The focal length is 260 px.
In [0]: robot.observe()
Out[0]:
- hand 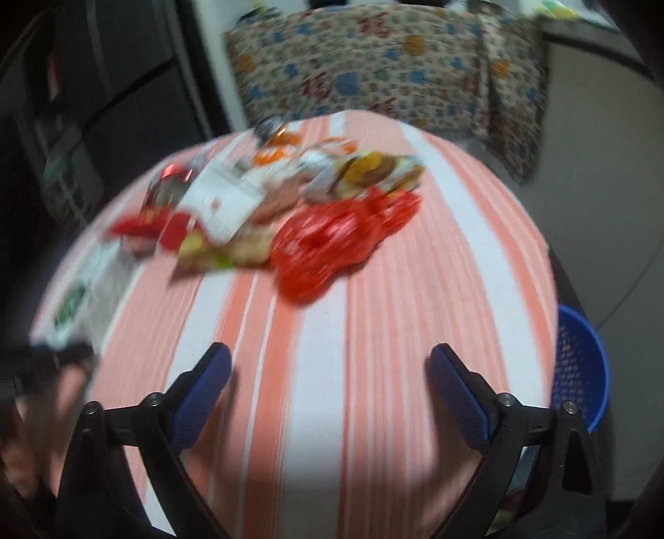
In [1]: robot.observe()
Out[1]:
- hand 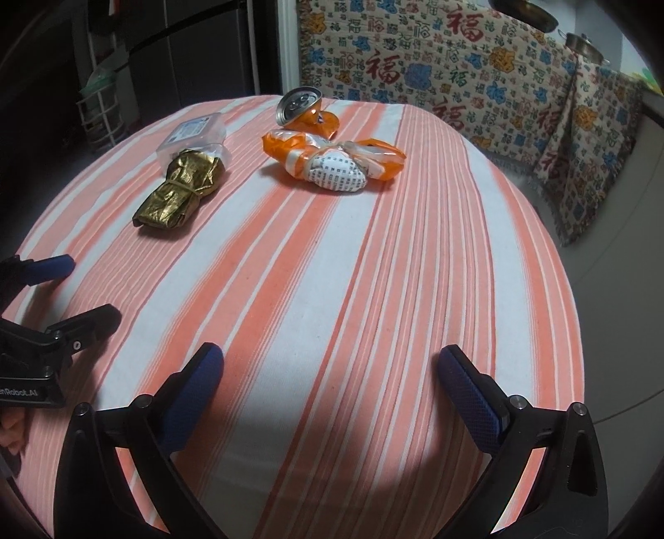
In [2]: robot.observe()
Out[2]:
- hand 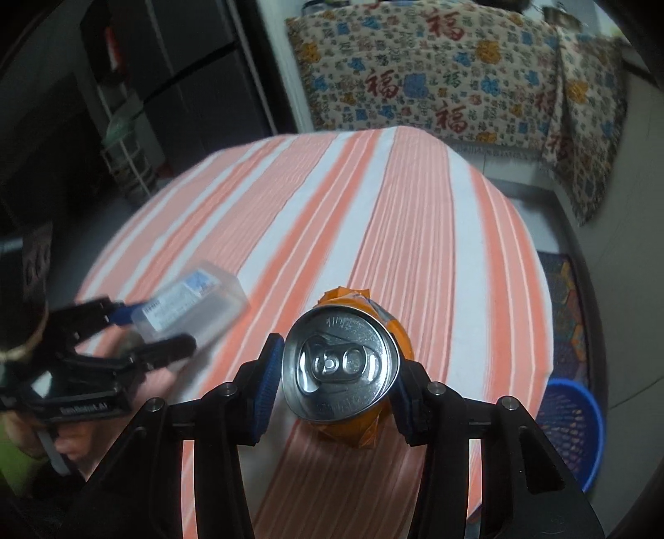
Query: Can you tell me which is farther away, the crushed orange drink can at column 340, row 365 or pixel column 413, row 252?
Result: pixel column 413, row 252
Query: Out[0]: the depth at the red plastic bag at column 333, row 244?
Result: 0.140 m
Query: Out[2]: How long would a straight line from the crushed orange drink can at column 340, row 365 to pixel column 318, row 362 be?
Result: 0.009 m
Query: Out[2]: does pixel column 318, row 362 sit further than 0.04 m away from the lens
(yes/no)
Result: yes
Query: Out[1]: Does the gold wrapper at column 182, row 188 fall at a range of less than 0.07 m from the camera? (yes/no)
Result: no
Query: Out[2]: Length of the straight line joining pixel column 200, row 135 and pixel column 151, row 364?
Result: 1.378 m
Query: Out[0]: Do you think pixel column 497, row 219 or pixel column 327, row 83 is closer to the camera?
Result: pixel column 497, row 219
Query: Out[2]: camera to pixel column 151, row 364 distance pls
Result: 0.118 m
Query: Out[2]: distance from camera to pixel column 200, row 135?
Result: 1.091 m
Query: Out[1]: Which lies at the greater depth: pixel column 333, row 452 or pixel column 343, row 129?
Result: pixel column 343, row 129
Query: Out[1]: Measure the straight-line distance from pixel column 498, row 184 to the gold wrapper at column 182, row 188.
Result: 0.271 m
